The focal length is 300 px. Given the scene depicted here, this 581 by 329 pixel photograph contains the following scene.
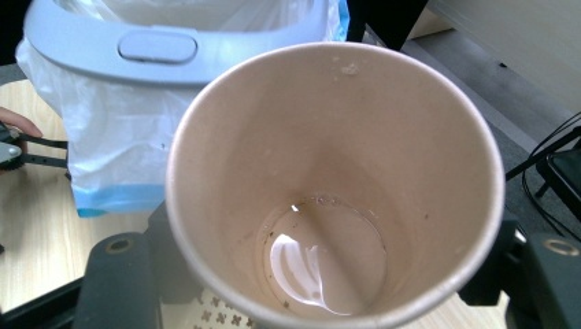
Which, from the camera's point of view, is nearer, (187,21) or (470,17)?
(187,21)

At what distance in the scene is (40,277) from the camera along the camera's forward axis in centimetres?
31.6

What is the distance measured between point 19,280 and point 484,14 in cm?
177.6

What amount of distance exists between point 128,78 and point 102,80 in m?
0.016

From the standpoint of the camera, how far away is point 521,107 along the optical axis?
155.8 centimetres

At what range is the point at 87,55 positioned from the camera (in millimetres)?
156

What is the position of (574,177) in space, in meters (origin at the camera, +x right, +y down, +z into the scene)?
(0.737, 0.035, 0.766)

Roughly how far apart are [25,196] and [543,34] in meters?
1.688

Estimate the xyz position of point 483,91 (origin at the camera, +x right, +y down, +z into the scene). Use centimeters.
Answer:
(105.4, -39.7, 161.4)

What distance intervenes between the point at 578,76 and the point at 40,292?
168.5cm

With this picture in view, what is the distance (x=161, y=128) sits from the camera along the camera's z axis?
177 millimetres

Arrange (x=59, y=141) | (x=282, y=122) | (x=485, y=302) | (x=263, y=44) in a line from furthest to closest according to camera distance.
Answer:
(x=59, y=141), (x=263, y=44), (x=282, y=122), (x=485, y=302)

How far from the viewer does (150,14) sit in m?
0.280

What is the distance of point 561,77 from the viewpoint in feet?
3.943

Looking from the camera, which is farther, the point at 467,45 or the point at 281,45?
the point at 467,45

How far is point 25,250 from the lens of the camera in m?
0.331

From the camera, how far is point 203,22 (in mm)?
311
